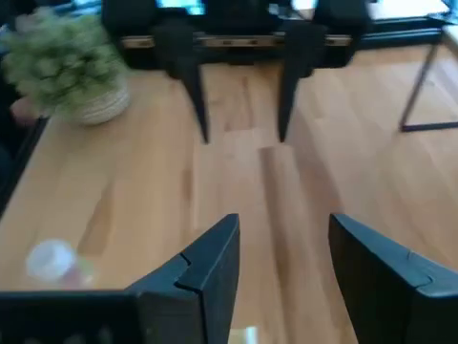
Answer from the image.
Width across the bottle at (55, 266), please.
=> 3.7 cm
